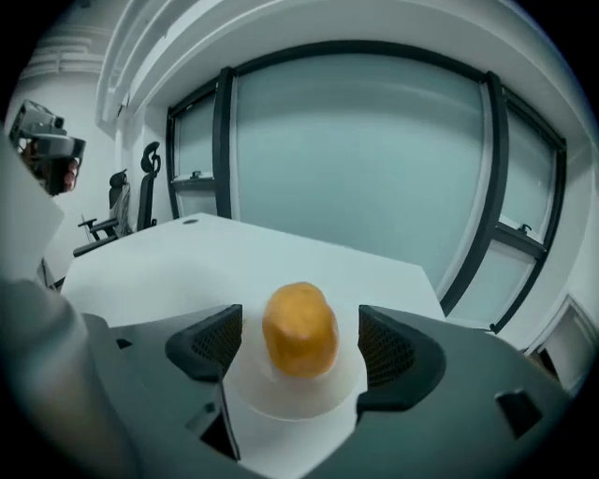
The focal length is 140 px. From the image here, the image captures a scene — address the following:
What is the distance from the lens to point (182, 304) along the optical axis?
0.641 feet

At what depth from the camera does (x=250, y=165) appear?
90.8 cm

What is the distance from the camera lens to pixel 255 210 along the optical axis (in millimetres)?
1033

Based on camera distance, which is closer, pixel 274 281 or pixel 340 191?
pixel 274 281

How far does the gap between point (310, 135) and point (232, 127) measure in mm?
608

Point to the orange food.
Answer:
(299, 330)

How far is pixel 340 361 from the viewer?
14.7 centimetres

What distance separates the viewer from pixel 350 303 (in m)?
0.236

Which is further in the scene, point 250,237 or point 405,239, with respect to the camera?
point 405,239

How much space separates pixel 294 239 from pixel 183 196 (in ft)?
5.198

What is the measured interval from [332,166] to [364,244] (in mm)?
496

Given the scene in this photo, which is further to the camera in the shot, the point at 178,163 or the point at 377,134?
the point at 178,163

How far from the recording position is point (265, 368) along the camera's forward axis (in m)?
0.136

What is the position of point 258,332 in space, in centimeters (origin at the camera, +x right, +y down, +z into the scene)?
(-5.8, 13.7, 17.9)

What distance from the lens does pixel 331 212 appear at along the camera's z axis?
2.697 ft

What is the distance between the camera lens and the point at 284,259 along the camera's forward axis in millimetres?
347

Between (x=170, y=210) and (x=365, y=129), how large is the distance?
78.87 inches

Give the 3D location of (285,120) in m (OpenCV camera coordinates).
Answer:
(-0.076, -0.719, 0.713)
